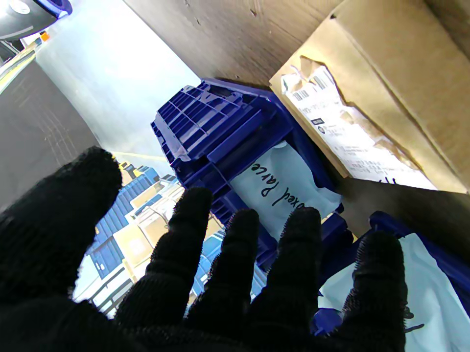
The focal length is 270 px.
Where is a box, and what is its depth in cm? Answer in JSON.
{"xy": [411, 87], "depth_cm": 11.0}
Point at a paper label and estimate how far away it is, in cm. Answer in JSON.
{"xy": [370, 163], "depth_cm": 17.1}
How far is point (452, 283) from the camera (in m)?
0.207
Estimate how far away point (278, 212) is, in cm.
33.6
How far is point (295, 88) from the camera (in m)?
0.167
